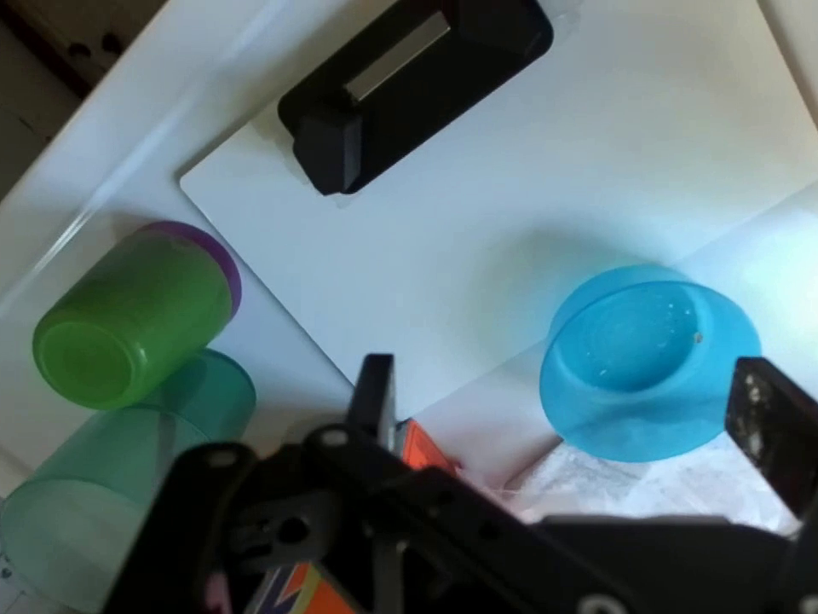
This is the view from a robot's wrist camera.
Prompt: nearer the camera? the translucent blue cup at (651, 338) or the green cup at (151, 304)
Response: green cup

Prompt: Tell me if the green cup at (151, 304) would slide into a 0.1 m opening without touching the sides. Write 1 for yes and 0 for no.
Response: 1

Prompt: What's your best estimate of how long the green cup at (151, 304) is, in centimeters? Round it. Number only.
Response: 12

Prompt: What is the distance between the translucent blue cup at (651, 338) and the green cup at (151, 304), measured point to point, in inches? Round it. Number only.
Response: 11

